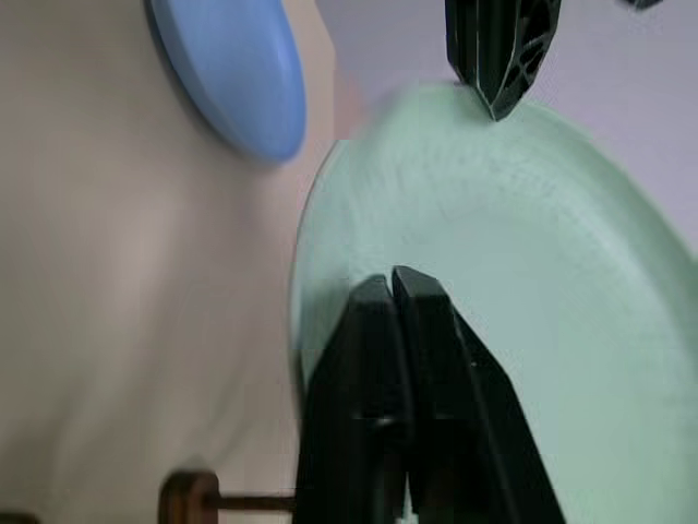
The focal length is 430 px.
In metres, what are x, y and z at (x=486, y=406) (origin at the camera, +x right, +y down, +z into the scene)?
(0.020, 0.021, 0.061)

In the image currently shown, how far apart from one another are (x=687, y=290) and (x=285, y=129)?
327 mm

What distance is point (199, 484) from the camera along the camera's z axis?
22.0 cm

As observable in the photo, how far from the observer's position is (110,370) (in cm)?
19.7

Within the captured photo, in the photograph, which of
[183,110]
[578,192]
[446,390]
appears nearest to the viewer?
[446,390]

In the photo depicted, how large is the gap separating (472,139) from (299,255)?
0.315ft

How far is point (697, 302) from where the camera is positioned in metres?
0.174

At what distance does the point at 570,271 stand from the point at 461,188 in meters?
0.056

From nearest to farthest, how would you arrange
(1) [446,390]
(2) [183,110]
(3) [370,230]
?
(1) [446,390]
(3) [370,230]
(2) [183,110]

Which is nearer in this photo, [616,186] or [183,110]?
[616,186]

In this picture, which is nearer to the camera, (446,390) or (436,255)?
(446,390)

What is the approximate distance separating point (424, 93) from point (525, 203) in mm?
59

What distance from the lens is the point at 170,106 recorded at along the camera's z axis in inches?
10.57

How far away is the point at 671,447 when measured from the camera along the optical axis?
150 mm

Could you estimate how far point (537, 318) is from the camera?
5.87 inches

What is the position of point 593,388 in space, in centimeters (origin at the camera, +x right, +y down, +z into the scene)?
(8.8, 4.4, 15.0)

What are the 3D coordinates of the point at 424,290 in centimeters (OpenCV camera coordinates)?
(1.5, 0.5, 8.0)

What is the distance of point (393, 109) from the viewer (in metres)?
0.136

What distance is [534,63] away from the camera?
13.9 cm

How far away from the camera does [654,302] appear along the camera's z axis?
179mm

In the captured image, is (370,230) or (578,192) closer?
(370,230)

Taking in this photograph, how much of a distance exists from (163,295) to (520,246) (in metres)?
0.184

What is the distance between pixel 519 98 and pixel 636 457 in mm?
130
